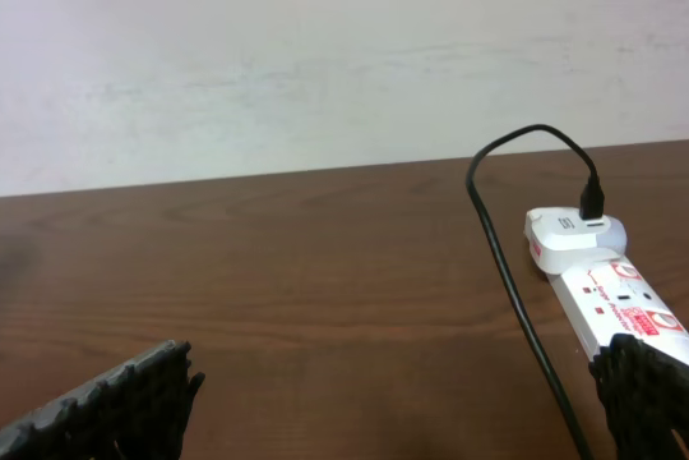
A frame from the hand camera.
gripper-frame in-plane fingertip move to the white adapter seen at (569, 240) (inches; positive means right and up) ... 6, -3
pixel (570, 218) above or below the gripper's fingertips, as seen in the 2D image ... above
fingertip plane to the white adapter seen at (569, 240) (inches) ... 9
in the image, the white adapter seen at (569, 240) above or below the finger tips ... above
